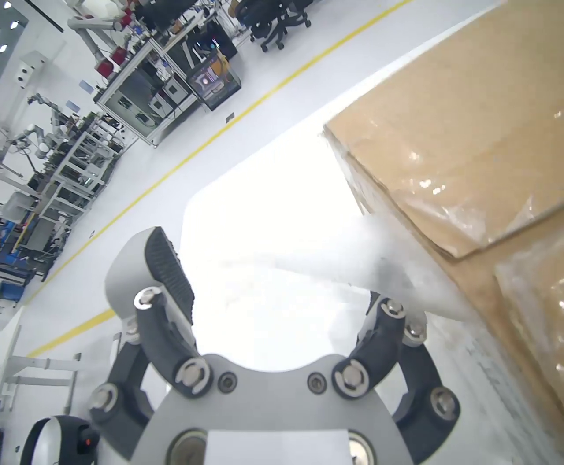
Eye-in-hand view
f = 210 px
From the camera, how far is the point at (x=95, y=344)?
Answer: 1.64m
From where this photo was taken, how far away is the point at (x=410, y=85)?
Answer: 0.12m
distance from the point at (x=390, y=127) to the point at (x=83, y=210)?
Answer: 5.14m
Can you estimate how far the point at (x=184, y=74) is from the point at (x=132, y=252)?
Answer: 3.26m
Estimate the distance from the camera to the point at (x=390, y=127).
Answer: 0.11m
